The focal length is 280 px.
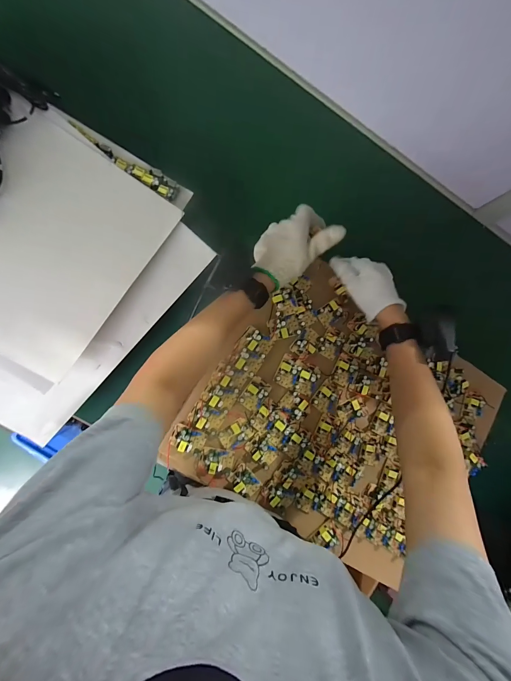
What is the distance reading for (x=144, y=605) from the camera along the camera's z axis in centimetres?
17.2

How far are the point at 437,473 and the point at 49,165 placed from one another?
67.0cm

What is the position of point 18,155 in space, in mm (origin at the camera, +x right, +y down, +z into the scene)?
(-354, -275, 413)

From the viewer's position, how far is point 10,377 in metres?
0.409

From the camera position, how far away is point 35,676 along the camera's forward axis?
0.430 feet

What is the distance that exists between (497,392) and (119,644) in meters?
0.646

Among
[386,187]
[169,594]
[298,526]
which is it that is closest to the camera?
[169,594]

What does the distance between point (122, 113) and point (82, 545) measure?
745mm

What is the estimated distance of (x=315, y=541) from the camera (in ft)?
1.482

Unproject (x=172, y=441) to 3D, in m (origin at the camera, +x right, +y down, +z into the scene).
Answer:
(-0.127, 0.155, 0.425)

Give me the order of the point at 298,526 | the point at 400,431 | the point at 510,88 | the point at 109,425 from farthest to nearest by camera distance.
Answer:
the point at 510,88, the point at 298,526, the point at 400,431, the point at 109,425

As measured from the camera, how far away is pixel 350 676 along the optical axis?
17.5cm

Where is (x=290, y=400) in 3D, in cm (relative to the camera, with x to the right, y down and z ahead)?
(5.8, 9.8, 45.6)

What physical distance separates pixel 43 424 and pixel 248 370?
32.9cm

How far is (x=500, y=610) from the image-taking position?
0.205 metres

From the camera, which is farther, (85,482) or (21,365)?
(21,365)

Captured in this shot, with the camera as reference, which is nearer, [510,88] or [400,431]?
[400,431]

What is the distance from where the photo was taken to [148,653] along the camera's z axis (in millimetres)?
155

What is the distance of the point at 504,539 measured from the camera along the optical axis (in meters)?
0.663

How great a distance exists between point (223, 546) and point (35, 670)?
0.142 metres

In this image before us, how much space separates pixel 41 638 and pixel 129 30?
0.835m

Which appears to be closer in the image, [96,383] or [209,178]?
[96,383]

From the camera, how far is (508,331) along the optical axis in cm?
74.9
